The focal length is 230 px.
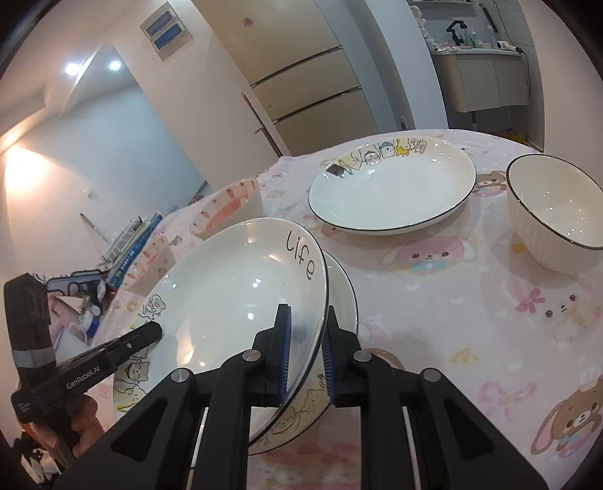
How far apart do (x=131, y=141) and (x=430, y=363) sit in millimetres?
3601

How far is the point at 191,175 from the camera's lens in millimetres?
3373

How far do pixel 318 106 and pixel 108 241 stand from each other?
2409 mm

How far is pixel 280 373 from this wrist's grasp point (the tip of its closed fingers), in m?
0.056

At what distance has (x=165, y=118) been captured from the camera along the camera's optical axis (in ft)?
4.852

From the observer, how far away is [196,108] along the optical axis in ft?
4.729

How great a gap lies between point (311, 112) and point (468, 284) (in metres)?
1.193

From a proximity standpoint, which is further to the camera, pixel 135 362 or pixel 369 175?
pixel 369 175

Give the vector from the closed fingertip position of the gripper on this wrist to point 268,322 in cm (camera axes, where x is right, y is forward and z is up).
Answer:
(-2.3, 2.9, -1.4)

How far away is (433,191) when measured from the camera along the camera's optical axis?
0.231 metres

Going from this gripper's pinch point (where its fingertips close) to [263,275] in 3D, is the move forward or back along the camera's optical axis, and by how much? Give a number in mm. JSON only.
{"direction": "forward", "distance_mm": 54}

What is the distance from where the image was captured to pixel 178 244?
0.465m

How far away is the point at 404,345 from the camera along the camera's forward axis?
5.58 inches

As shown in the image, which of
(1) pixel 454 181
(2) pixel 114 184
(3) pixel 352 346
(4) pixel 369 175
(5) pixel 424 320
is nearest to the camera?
(3) pixel 352 346

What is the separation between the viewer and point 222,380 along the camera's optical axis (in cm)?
6.3

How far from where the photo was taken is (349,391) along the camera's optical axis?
64 mm

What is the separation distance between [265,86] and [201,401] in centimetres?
128.9

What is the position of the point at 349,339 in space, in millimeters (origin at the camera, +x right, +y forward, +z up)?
(20, 89, -36)

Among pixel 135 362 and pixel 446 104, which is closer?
pixel 135 362

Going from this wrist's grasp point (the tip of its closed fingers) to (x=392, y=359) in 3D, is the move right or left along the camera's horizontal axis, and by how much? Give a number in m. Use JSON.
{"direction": "right", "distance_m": 0.063}

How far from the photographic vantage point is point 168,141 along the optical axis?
2.931 m

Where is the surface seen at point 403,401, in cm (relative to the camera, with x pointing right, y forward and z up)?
(3.6, 6.2, -5.2)

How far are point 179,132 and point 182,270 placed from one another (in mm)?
1935

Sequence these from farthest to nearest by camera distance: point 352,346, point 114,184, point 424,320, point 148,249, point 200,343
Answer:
point 114,184 → point 148,249 → point 200,343 → point 424,320 → point 352,346

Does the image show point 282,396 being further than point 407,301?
No

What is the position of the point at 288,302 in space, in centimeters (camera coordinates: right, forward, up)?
(-0.8, 15.4, -3.5)

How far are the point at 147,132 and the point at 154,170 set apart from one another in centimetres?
67.2
